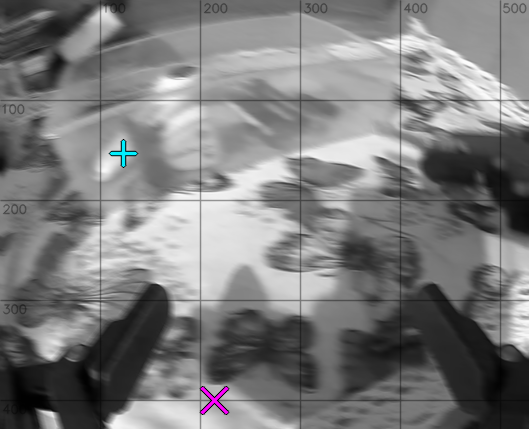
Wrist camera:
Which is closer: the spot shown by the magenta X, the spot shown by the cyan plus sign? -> spot shown by the magenta X
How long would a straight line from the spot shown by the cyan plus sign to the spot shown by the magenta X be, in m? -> 0.147
